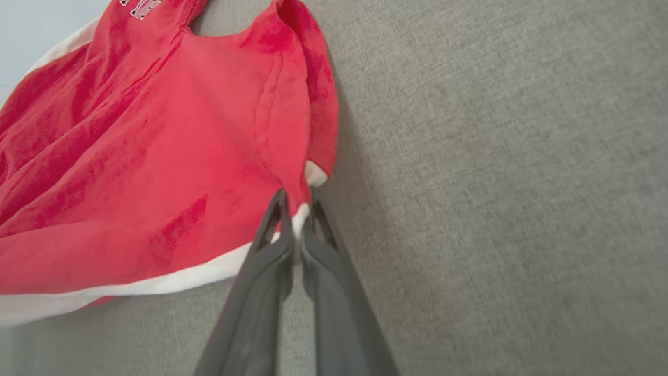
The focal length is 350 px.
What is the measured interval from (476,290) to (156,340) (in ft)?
0.500

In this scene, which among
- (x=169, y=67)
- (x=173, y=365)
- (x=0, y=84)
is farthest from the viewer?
(x=0, y=84)

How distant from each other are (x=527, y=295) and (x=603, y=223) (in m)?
0.031

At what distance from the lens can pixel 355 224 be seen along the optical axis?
13.9 cm

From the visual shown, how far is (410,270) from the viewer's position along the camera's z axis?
0.126m

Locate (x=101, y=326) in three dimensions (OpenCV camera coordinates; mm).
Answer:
(-137, 82, 189)

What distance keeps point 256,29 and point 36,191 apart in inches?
7.72

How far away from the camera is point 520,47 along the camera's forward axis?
132mm

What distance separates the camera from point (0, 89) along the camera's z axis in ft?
2.141

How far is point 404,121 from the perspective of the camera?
142mm

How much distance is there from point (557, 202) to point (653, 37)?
0.063 m

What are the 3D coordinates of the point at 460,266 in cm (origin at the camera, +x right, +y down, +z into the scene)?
(4.3, 2.7, 11.9)

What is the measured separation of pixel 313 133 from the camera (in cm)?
15.3

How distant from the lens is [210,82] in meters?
0.185

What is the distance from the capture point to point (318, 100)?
0.529ft

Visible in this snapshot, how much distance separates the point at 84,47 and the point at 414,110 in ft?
1.034

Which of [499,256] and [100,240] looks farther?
[100,240]

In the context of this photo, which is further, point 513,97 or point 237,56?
point 237,56

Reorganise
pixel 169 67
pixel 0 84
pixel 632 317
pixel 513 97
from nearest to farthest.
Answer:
pixel 632 317 → pixel 513 97 → pixel 169 67 → pixel 0 84

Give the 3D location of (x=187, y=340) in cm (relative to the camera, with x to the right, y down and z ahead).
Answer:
(-7.0, 7.3, 15.8)

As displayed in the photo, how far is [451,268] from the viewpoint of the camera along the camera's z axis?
4.74 inches

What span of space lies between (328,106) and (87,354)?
199 mm
